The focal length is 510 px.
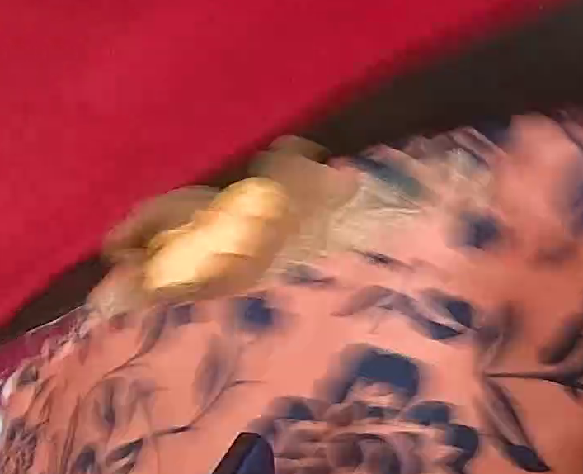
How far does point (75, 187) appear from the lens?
352mm

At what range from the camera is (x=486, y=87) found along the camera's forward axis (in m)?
0.223

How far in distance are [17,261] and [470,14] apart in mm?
418

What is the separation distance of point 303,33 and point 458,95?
8.4cm

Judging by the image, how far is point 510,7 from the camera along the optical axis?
0.650ft

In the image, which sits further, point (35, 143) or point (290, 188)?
point (35, 143)

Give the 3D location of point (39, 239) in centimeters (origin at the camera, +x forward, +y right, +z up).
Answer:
(39.7, -22.0, 0.4)

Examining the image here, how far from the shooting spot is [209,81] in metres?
0.274

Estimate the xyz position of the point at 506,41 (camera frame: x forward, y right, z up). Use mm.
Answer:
(206, 93, 93)

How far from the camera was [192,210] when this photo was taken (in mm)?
324

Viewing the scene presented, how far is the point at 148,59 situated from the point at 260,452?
24.9 cm

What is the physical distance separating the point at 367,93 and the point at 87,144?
7.75 inches

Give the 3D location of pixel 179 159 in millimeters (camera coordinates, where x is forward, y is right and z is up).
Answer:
(310, -71, 48)

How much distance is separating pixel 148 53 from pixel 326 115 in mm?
117

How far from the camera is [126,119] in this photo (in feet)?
1.008

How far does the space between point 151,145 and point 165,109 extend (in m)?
0.027

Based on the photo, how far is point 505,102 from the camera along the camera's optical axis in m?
0.224

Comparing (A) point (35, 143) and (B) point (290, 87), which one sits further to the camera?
(A) point (35, 143)

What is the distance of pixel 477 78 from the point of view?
223mm

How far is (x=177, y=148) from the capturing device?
0.305 meters
